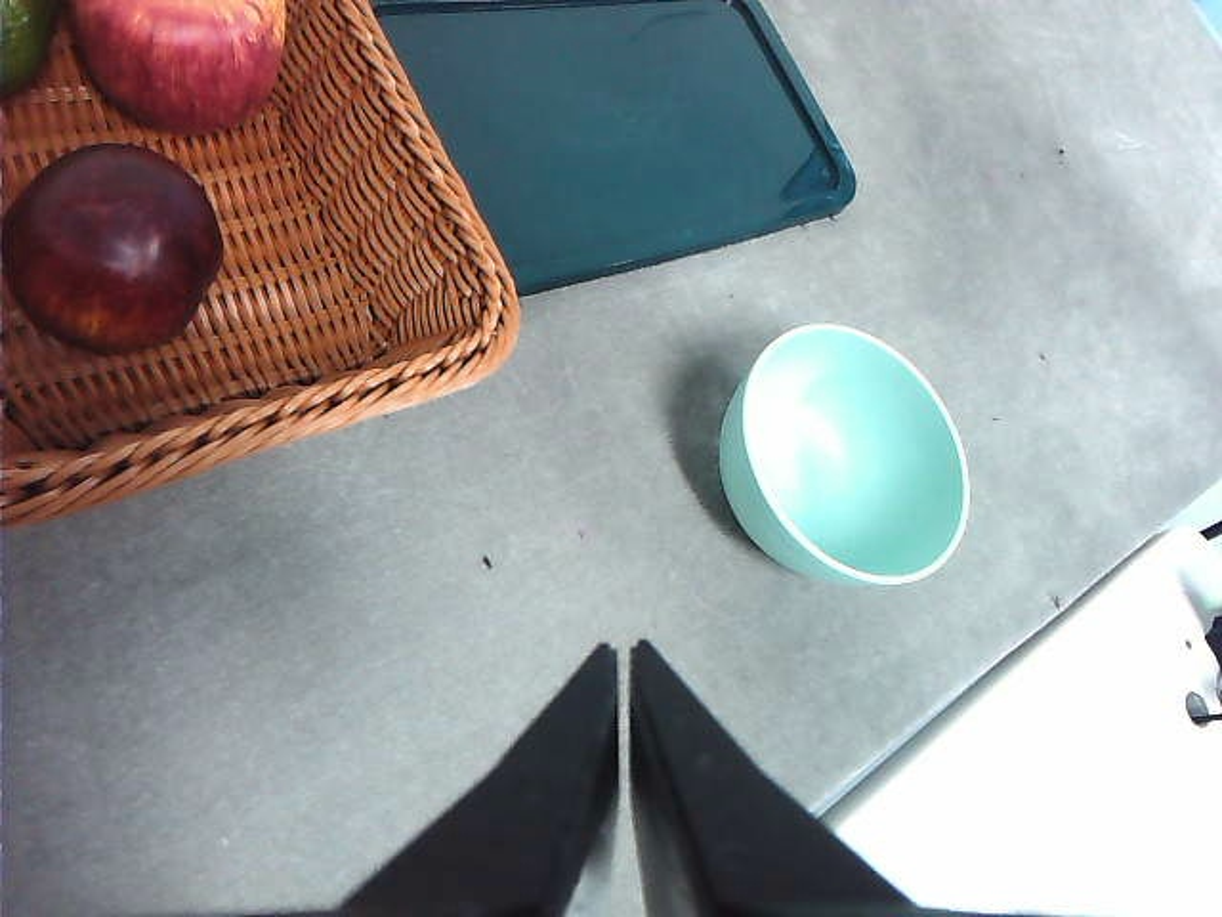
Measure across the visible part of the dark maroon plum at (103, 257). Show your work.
Physical size ≈ 6.6 cm
Opposite edges: (59, 339), (160, 155)
Size in pixels = sqrt((160 - 59)^2 + (339 - 155)^2) = 210 px
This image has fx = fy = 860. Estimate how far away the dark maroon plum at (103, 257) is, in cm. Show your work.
Distance from the camera = focal length * physical size / size in pixels = 860 * 6.6 / 210 = 27.0 cm
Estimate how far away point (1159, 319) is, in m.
0.625
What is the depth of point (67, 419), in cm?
28.9
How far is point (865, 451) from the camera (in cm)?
44.1
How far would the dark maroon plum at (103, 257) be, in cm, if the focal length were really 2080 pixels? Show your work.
Distance from the camera = focal length * physical size / size in pixels = 2080 * 6.6 / 210 = 65.4 cm
